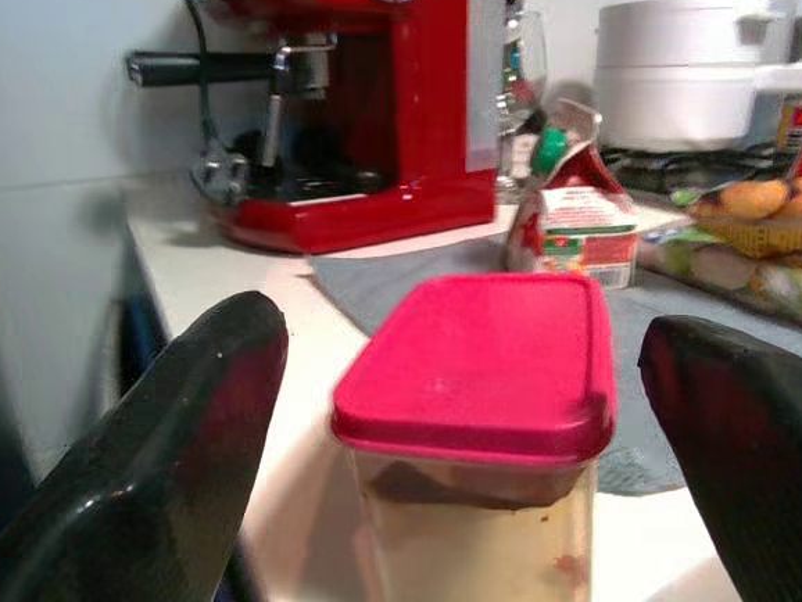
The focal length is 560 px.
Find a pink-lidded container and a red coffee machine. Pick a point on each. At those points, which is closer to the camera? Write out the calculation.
Pink-lidded container: at (475, 408), depth ≈ 12.5 cm
Red coffee machine: at (416, 32), depth ≈ 45.4 cm
Comparison: 12.5 < 45.4
Answer: pink-lidded container
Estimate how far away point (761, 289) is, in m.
0.318
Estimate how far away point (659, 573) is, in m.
0.165
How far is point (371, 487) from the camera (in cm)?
13.5
